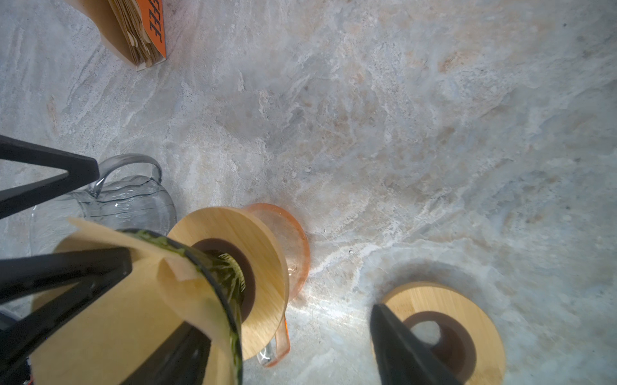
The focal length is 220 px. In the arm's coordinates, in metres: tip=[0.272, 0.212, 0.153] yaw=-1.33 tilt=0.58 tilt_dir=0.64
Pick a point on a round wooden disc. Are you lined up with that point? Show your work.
Round wooden disc: at (228, 223)
Where the gripper would land: (323, 250)
Error right in the picture ≈ -0.054 m
Error up in the picture ≈ 0.034 m
Picture right, in the arm's axes = (cos(yaw), sin(yaw)) = (cos(-1.33), sin(-1.33)) = (0.238, -0.971)
Picture up, in the arm's axes = (-sin(yaw), cos(yaw)) = (0.971, 0.238)
Move = error right * picture right + error up * picture up = -0.054 * (0.238, -0.971) + 0.034 * (0.971, 0.238) = (0.020, 0.061) m
Target = tip + move = (0.272, 0.212) + (0.020, 0.061) = (0.292, 0.273) m
Distance to move = sqrt(0.020^2 + 0.061^2) = 0.064 m
Lined up (within 0.02 m)? 0.064 >= 0.02, so no
